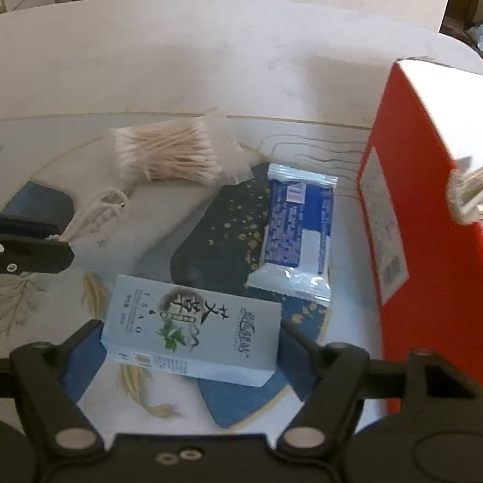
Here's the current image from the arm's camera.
Please, the length of the pale blue tea box in centimetres?
I'd guess 5.9 centimeters.
Depth estimate for the pale blue tea box, please. I need it in centimetres.
It's 12.7 centimeters away.
How much is the width of the pale blue tea box in centimetres?
3.0 centimeters
